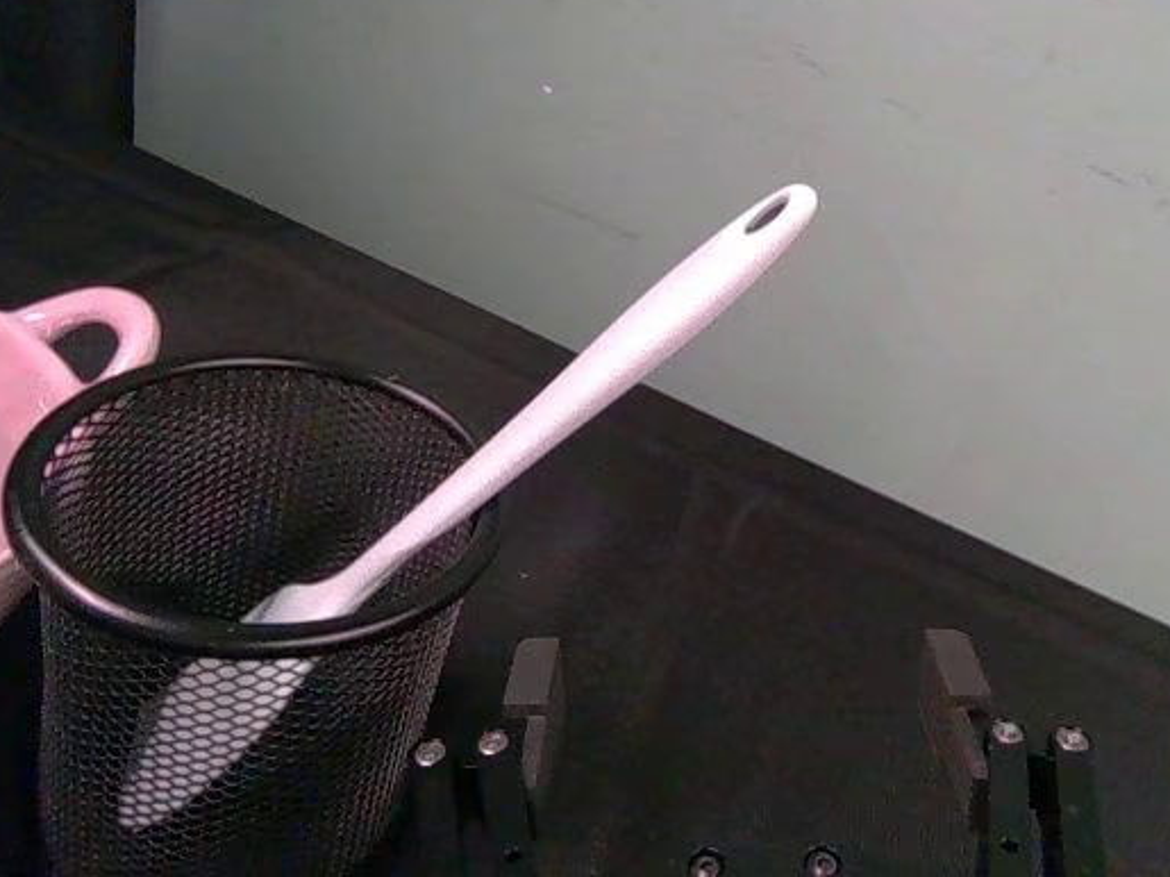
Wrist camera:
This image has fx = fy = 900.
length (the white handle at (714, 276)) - 13.1 centimeters
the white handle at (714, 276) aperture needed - 1.1 centimeters
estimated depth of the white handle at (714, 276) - 17.3 centimeters
